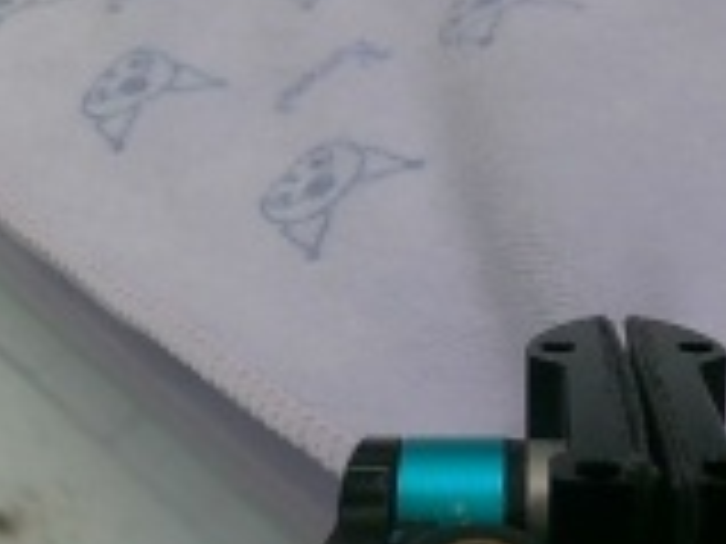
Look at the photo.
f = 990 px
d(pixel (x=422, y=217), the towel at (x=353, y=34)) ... 5.6 centimeters
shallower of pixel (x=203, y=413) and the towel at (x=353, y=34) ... pixel (x=203, y=413)
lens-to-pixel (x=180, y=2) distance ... 24.2 centimeters
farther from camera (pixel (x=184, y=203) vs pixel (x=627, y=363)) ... pixel (x=184, y=203)
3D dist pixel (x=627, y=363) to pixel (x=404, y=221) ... 8.8 centimeters
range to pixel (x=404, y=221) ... 18.8 centimeters
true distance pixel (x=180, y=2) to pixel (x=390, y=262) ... 9.6 centimeters
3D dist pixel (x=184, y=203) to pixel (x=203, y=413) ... 4.4 centimeters
